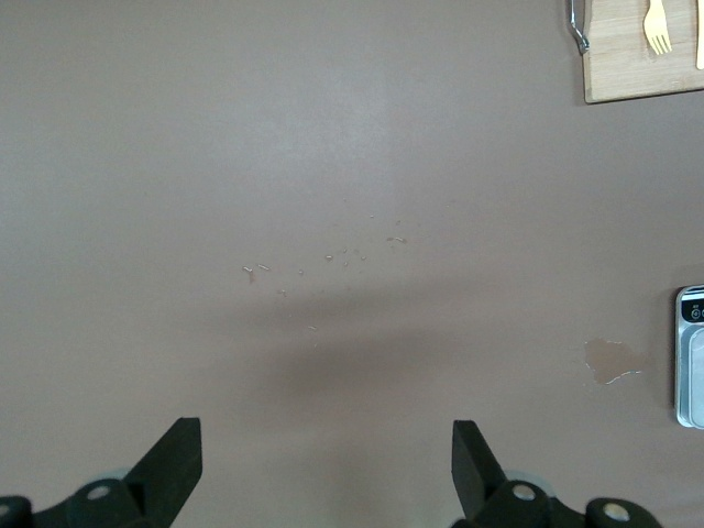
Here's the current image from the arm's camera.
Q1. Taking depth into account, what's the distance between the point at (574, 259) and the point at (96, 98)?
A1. 25.4 inches

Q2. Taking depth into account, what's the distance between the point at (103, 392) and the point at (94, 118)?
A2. 14.2 inches

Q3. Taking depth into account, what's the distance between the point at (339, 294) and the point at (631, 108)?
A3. 17.5 inches

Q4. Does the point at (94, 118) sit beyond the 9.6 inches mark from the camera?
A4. yes

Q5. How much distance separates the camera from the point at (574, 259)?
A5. 22.4 inches

